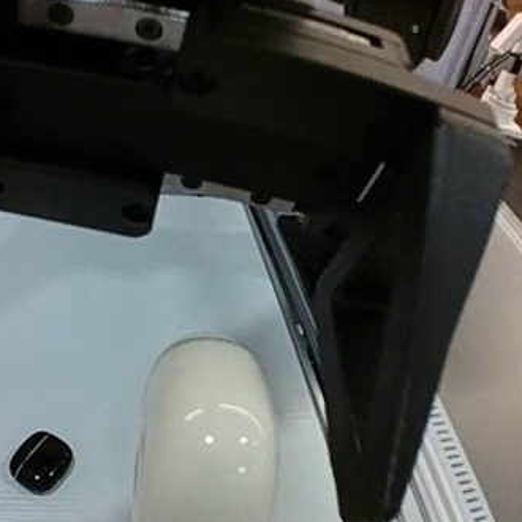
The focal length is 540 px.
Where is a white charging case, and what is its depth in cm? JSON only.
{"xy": [206, 451], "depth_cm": 7.5}
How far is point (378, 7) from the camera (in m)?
0.390
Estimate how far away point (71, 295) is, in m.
0.599
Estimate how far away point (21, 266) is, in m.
0.616
